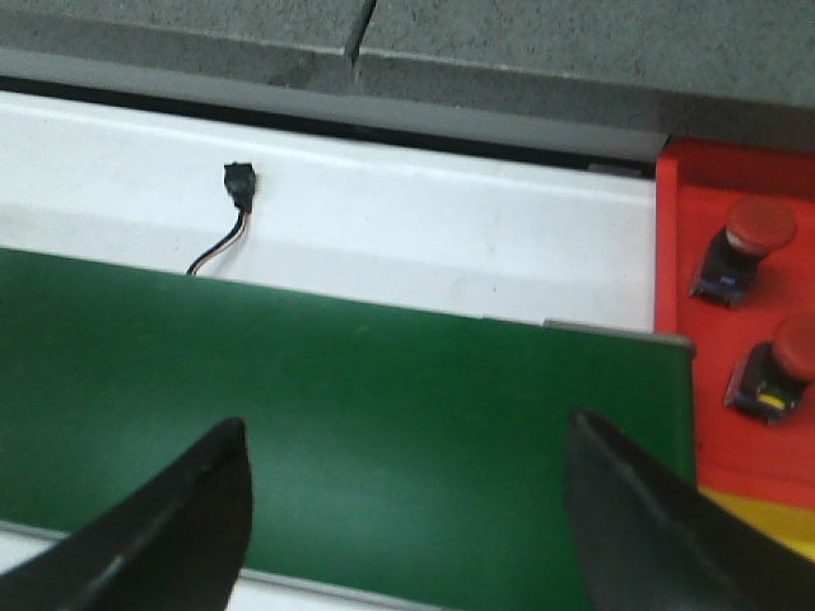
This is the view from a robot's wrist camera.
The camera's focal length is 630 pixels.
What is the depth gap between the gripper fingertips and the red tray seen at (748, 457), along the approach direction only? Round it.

21 centimeters more.

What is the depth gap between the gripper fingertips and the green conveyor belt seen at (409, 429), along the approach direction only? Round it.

17 centimeters more.

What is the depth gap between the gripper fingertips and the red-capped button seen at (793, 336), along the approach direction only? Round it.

20 centimeters more.

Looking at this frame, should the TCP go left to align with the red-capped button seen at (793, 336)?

No

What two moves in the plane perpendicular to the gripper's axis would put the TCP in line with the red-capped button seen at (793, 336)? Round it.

Move the gripper 19 centimeters right and 6 centimeters down.

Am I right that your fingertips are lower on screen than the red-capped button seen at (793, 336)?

Yes.

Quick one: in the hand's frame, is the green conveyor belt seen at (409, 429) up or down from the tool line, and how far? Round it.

Move 10 centimeters down.

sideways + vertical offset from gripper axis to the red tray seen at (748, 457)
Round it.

To center the red tray seen at (748, 457) on the tool axis, the gripper moves 19 centimeters right and 15 centimeters down.

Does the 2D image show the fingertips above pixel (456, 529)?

Yes.

